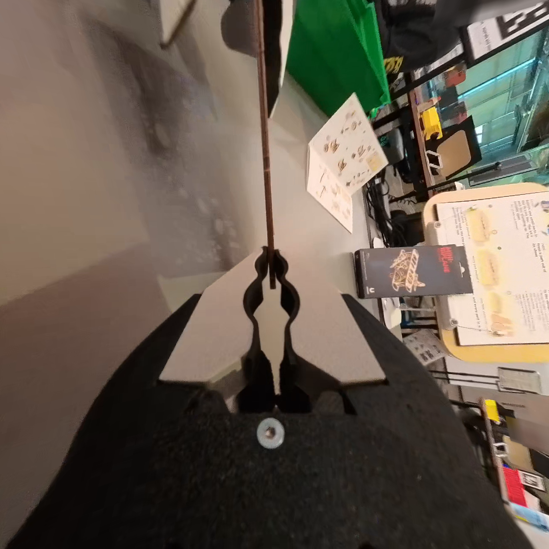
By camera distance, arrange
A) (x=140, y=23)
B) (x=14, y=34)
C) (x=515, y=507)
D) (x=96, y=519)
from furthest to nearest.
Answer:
(x=515, y=507)
(x=140, y=23)
(x=14, y=34)
(x=96, y=519)

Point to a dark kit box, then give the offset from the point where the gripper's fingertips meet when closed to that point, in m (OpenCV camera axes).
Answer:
[413, 270], offset (0.257, 0.007, 0.273)

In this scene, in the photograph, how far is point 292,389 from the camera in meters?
0.233

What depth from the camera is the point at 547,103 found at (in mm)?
4246

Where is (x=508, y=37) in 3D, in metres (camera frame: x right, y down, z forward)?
(0.717, -0.725, 0.706)

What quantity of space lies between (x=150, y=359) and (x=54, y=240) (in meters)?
0.103

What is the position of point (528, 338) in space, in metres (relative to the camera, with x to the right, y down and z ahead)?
(0.463, 0.116, 0.419)

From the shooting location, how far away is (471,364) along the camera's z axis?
15.205 ft

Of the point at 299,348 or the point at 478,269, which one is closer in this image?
the point at 299,348

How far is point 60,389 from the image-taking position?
0.375 ft

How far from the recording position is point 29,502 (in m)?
0.101

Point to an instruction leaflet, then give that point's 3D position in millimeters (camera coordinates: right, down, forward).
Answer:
(344, 160), at (126, -205, 414)

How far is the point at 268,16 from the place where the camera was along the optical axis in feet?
0.556

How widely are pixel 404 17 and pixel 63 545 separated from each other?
1445 mm

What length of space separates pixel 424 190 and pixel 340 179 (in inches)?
74.33

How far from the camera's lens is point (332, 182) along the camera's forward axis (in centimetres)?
41.5

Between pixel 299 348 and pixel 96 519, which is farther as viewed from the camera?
pixel 299 348

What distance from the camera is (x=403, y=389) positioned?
62 mm

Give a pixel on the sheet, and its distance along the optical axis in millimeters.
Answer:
[265,133], 124 millimeters
